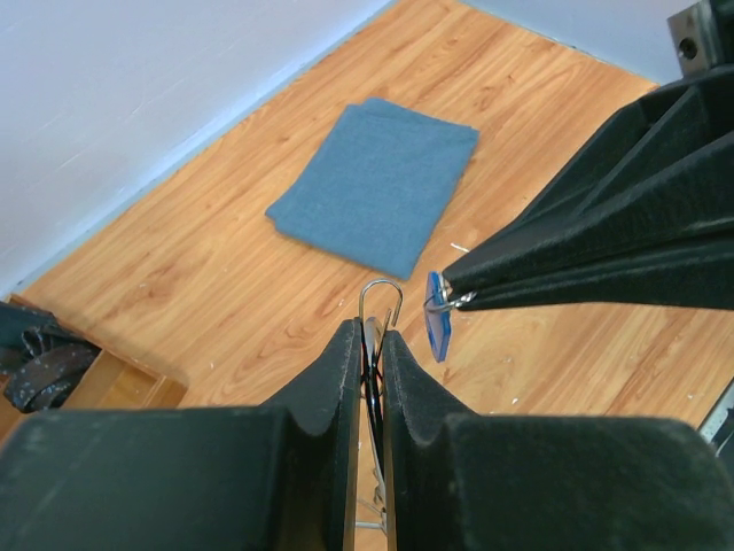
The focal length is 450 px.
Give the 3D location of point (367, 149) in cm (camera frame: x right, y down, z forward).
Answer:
(-0.9, -17.7, 61.3)

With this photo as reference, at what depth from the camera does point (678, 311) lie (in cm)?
46.7

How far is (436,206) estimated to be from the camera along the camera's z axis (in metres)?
0.550

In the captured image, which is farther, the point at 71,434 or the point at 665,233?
the point at 665,233

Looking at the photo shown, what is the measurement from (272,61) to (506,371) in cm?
59.2

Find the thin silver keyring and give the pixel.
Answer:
(381,296)

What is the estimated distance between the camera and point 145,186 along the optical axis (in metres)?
0.667

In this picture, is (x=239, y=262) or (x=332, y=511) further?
(x=239, y=262)

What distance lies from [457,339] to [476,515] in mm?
468

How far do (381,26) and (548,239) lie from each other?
2.544 ft

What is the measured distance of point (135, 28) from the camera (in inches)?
21.72

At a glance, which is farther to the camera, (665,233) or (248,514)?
(665,233)

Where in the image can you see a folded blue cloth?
(379, 184)

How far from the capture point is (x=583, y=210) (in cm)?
11.5

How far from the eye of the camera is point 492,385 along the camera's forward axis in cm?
45.9

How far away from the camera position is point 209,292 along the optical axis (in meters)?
0.562

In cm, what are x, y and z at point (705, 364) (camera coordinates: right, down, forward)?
(32.8, 8.4, 43.8)

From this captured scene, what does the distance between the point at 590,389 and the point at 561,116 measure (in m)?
0.376

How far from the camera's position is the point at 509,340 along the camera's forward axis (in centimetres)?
47.9

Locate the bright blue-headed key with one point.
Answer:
[437,327]
